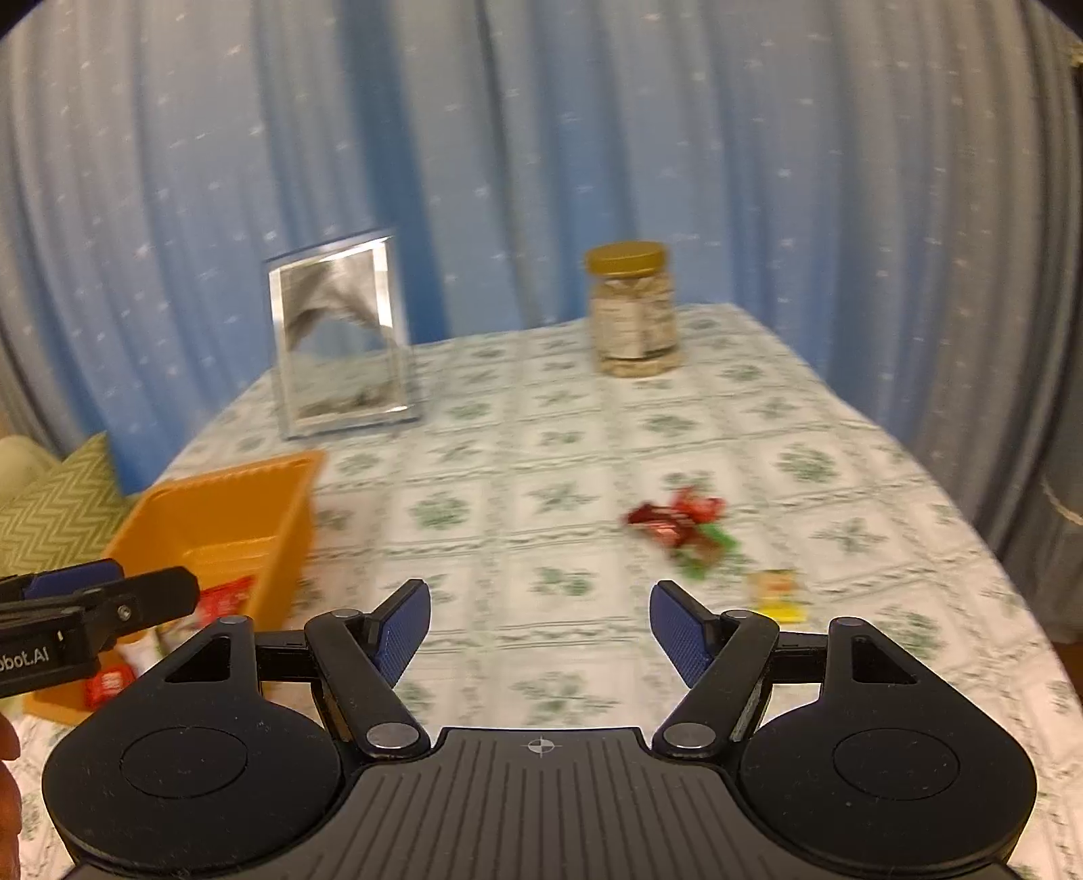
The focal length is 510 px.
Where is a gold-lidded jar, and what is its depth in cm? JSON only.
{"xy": [633, 325], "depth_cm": 52.1}
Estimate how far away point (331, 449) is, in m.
0.521
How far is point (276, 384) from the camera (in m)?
0.526
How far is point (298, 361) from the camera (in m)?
0.520
